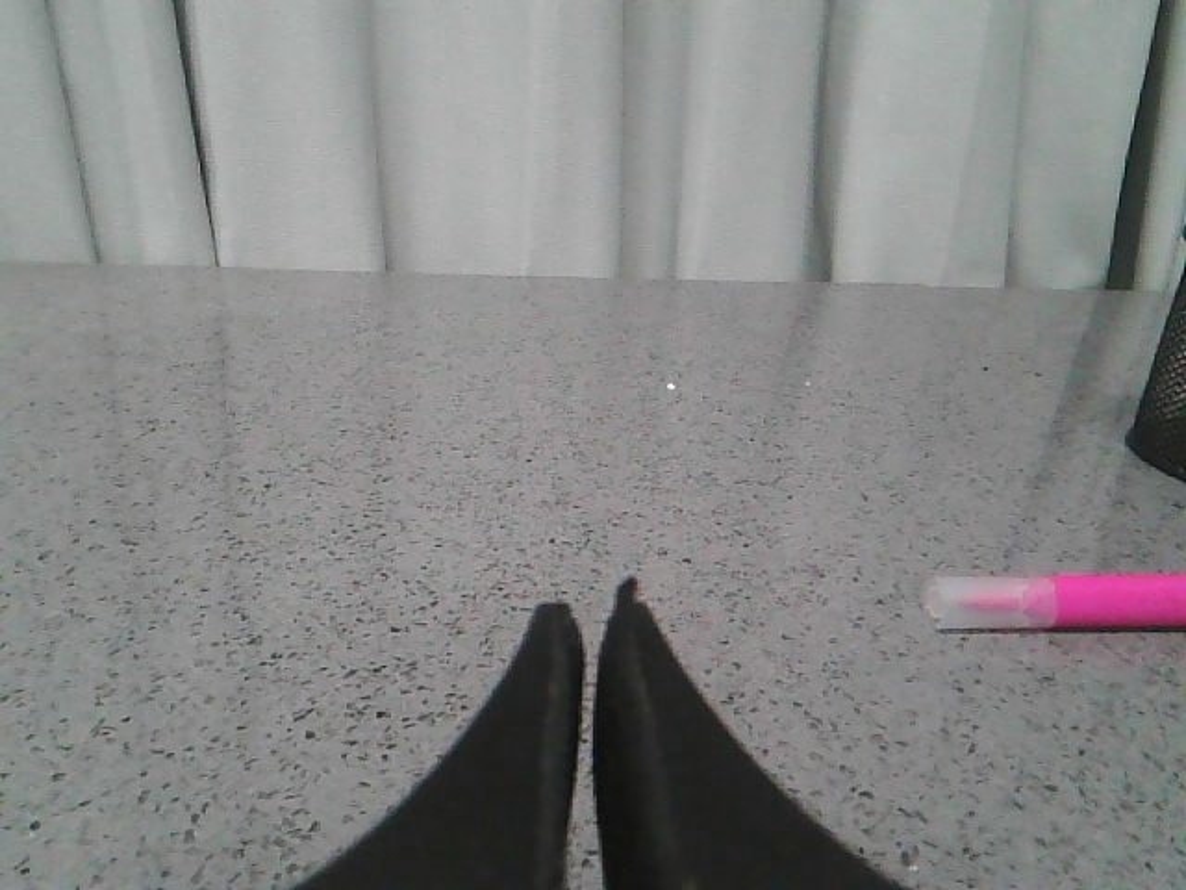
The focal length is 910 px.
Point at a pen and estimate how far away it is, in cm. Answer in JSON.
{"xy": [1044, 601], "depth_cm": 27.3}
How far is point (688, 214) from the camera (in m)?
0.63
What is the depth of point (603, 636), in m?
0.10
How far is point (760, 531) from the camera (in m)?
0.32
